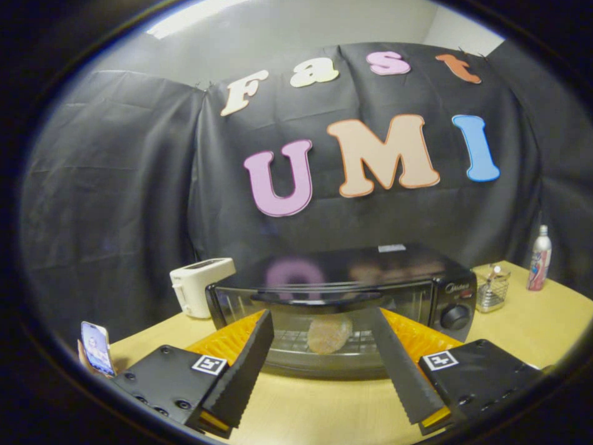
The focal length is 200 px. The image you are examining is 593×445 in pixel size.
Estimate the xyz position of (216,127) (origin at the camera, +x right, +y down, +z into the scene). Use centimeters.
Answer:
(-43.3, -56.2, 90.9)

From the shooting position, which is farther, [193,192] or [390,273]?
[193,192]

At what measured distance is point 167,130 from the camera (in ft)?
2.61

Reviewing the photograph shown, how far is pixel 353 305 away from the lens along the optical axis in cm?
18.2

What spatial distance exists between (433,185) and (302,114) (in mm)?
599

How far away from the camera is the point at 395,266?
0.24 metres

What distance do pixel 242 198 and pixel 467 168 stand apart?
0.90 m

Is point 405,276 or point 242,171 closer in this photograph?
point 405,276

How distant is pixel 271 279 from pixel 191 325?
1.397 ft

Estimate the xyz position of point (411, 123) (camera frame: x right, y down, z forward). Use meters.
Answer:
(0.399, -0.426, 0.580)

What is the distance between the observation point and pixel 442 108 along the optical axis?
525 millimetres

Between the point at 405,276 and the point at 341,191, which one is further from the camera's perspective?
the point at 341,191

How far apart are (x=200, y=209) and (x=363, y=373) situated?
3.063 ft

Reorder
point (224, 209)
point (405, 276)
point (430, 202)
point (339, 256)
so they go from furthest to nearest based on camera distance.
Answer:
point (224, 209) > point (430, 202) > point (339, 256) > point (405, 276)

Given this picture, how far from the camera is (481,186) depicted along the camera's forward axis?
0.50 metres

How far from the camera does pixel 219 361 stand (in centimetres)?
6.5

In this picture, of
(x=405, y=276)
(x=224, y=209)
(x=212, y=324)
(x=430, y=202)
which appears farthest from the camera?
(x=224, y=209)

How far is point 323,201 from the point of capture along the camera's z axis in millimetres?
714

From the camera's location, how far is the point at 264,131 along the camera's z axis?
80.2cm

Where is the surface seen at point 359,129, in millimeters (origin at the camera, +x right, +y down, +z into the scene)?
(214, -389, 648)

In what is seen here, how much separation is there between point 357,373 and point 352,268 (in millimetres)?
179

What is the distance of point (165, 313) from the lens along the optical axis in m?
0.67

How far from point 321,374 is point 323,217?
0.58 meters
